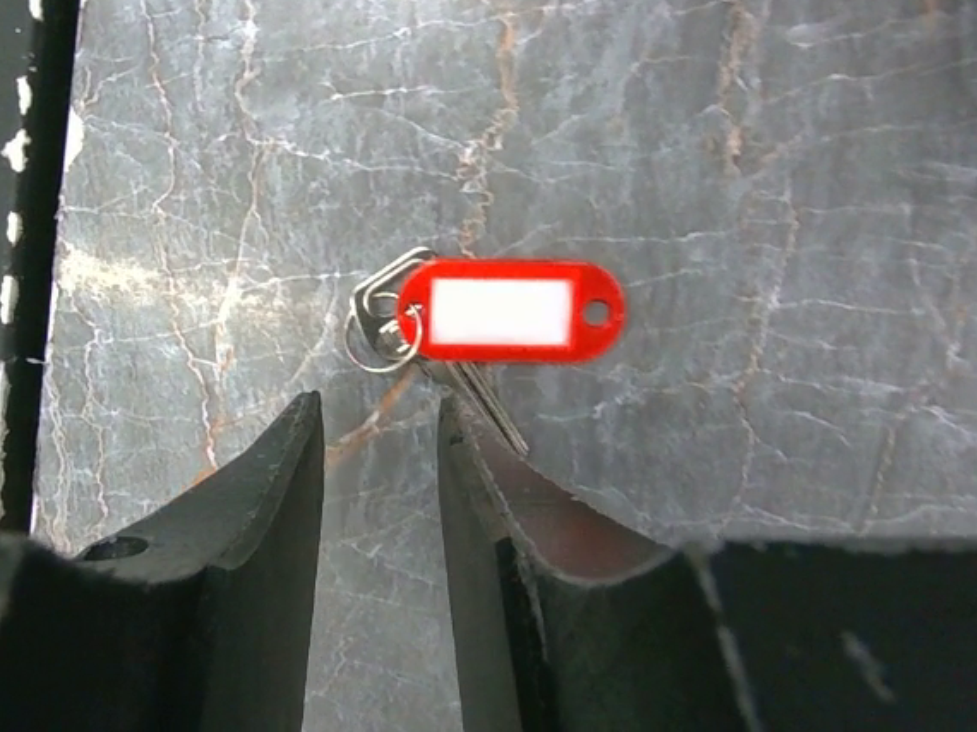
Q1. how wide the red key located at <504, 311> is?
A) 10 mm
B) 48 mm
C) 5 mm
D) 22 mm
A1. D) 22 mm

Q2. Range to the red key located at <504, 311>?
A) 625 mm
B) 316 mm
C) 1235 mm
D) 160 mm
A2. D) 160 mm

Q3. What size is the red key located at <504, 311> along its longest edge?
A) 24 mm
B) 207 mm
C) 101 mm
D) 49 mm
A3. D) 49 mm

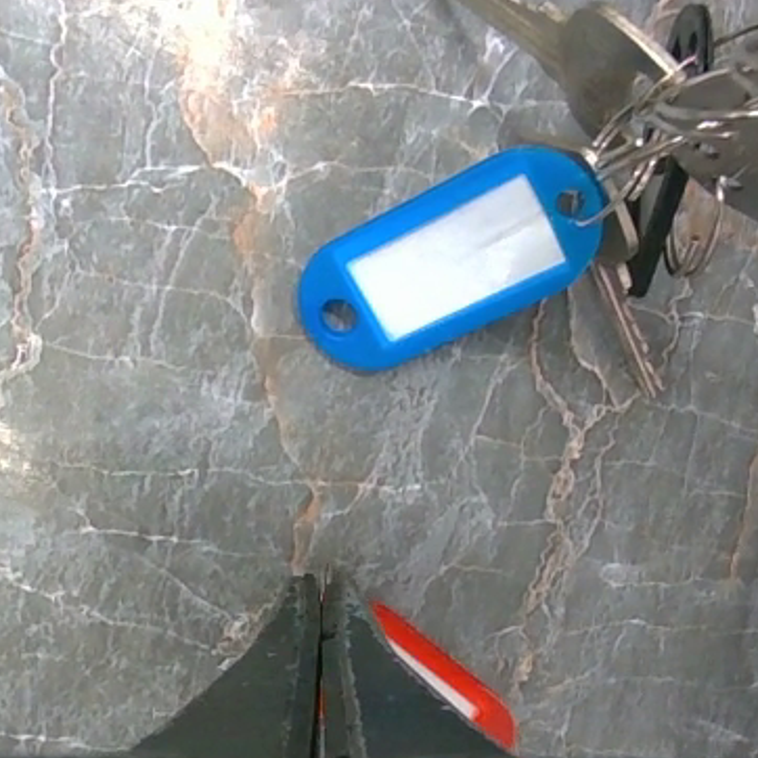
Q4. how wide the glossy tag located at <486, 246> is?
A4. 23 mm

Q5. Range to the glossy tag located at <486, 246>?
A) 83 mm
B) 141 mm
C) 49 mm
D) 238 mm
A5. B) 141 mm

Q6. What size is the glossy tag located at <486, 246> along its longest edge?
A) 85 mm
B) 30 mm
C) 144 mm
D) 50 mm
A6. D) 50 mm

